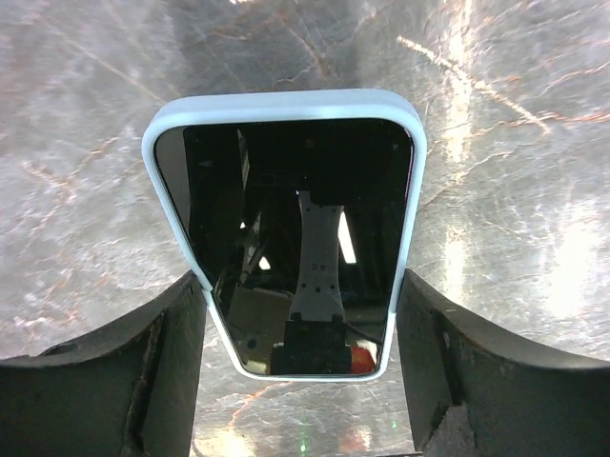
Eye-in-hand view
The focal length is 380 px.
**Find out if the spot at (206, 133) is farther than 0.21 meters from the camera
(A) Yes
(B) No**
(B) No

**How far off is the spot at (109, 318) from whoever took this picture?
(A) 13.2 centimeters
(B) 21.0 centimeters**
(B) 21.0 centimeters

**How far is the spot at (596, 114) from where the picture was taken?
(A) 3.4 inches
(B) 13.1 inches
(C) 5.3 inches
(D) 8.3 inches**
(C) 5.3 inches

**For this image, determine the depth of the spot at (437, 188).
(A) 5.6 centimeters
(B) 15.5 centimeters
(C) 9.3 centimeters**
(B) 15.5 centimeters

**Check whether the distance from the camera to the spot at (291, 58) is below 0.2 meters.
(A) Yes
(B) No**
(A) Yes

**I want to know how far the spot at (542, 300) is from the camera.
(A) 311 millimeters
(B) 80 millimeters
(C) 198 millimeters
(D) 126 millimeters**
(C) 198 millimeters

